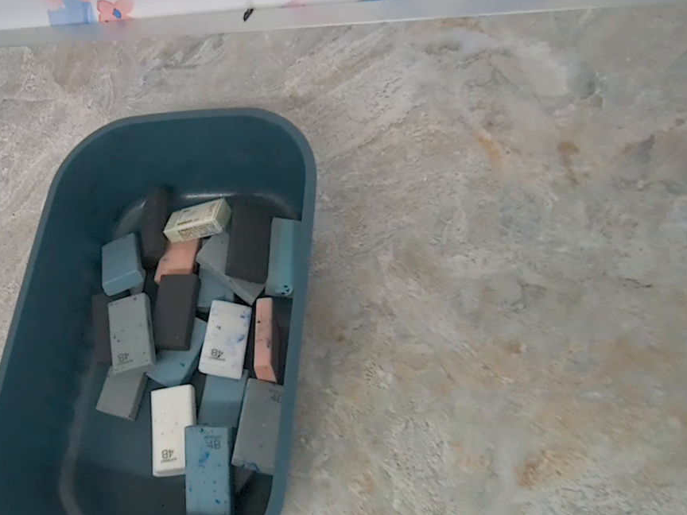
Prompt: Which is closer: pixel <466, 76>, the storage box at <23, 442>? Answer in a sentence.
Response: The storage box at <23, 442> is the nearer one.

Prompt: What's the camera depth reading for pixel <432, 221>? Use inches. Tell me briefly.
Response: Approximately 13.8 in.

Prompt: the depth at pixel <573, 1>? Use inches. Tell me briefly.
Response: 16.6 in, roughly.

Prompt: How far back from the lens is pixel <661, 128>? Use inches. Answer in a sentence.
Response: That's 14.4 in.

Prompt: What distance separates pixel <599, 317> from the camera? Use inches. Tell me briefly.
Response: 12.5 in or so.

